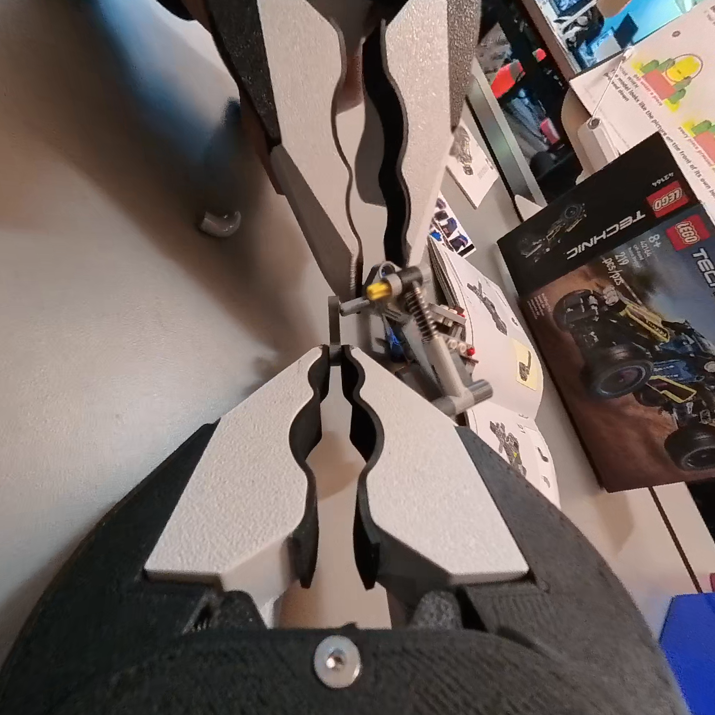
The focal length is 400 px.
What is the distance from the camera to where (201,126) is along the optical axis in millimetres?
198

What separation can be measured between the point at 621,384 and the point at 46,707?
39.3 cm

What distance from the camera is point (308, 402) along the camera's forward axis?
0.330 feet

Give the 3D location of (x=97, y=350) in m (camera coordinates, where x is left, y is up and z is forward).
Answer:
(0.083, 0.002, 0.121)

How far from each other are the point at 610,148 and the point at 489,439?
0.355m

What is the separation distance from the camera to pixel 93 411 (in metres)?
0.113

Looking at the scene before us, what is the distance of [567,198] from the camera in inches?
14.80

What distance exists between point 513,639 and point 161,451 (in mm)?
109

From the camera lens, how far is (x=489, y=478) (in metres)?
0.081

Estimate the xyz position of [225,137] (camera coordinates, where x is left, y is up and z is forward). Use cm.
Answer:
(6.8, 10.9, 20.6)

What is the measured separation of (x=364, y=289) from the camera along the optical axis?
0.155 meters

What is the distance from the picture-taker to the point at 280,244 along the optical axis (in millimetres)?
202

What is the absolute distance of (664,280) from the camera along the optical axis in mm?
324

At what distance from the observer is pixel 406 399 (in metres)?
0.104

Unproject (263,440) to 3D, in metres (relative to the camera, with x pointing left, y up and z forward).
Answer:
(0.022, -0.019, 0.088)
